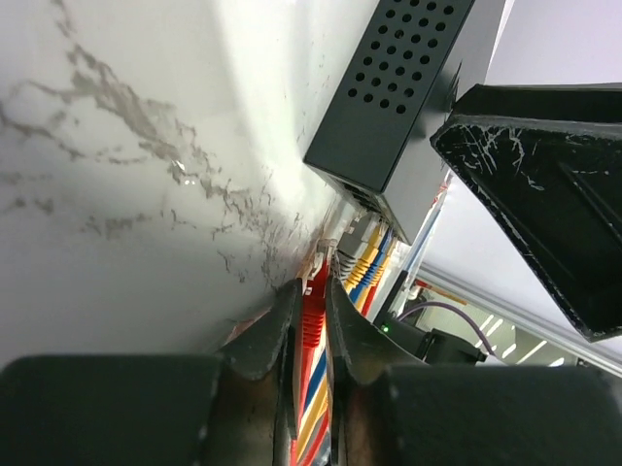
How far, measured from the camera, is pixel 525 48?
47.1cm

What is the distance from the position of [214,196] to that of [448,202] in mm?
707

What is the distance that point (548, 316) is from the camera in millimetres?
799

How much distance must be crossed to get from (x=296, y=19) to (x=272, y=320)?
0.226 ft

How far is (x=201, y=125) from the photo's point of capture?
67 millimetres

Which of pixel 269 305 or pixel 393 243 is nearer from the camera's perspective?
pixel 269 305

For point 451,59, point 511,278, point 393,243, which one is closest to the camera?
point 451,59

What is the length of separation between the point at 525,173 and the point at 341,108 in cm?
5.9

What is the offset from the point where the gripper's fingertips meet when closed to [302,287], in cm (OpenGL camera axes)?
(-0.3, 0.1, 2.0)

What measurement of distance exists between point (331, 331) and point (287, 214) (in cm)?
4.2

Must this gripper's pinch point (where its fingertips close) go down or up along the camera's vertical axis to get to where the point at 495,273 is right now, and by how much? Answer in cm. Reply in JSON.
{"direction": "down", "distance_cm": 6.2}

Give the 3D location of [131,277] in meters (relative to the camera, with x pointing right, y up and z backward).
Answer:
(-0.033, -0.008, -0.068)

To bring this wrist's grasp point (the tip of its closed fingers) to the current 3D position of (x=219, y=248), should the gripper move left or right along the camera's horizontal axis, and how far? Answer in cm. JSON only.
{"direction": "left", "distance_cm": 2.1}

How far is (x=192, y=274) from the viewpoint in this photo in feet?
0.280

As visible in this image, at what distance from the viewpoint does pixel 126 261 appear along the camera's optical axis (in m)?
0.065

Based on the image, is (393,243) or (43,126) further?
(393,243)

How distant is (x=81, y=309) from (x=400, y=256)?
441 mm

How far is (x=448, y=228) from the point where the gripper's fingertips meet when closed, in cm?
68.4

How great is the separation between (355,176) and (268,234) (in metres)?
0.030

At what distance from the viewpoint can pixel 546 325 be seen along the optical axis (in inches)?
31.64

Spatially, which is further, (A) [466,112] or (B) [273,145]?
(A) [466,112]

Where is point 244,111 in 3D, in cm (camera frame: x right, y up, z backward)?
(-1.5, 2.5, -7.6)

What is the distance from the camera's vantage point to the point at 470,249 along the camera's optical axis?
2.578 ft

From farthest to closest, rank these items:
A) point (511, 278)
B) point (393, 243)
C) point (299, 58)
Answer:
point (511, 278) > point (393, 243) > point (299, 58)

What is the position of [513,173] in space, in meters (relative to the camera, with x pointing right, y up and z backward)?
(0.061, 0.019, -0.116)

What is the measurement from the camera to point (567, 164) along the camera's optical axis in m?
0.107

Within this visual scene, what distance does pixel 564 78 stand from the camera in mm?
472
